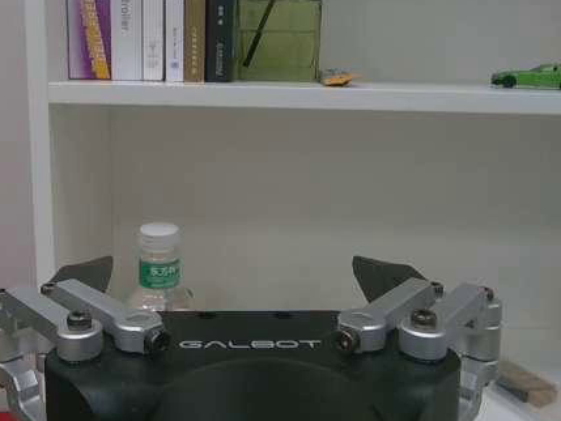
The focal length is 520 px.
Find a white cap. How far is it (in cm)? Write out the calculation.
Pixel: (157, 235)
Endpoints: (139, 237), (179, 237)
Span in the image = 179 - 139 = 40 px
Actual span ≈ 3.9 cm
Depth = focal length × actual span / span in the image = 520 × 3.9 / 40 = 50.7 cm
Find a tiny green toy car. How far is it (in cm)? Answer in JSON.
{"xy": [555, 75], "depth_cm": 49.0}
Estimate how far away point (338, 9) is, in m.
0.665
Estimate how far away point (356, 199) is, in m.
0.708
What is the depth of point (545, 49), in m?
0.663
